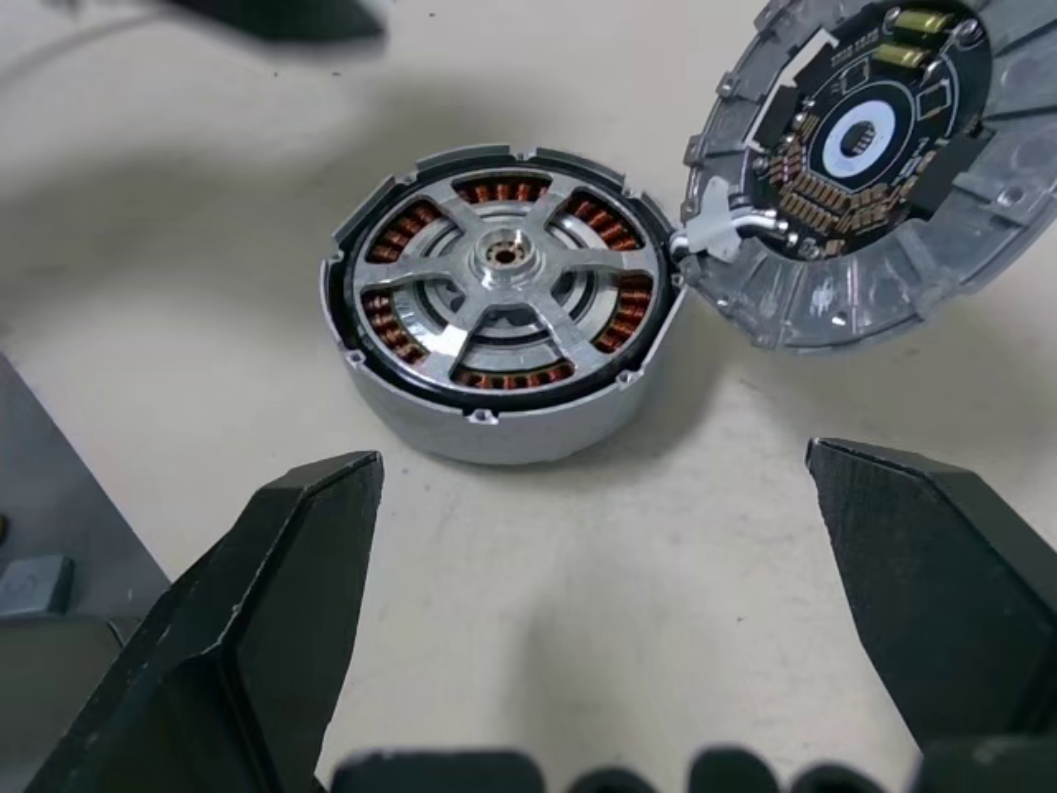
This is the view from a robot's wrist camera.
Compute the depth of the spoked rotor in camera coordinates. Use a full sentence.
From the lens, the spoked rotor is about 6.5 inches away.
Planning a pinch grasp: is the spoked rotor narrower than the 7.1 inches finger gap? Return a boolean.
True
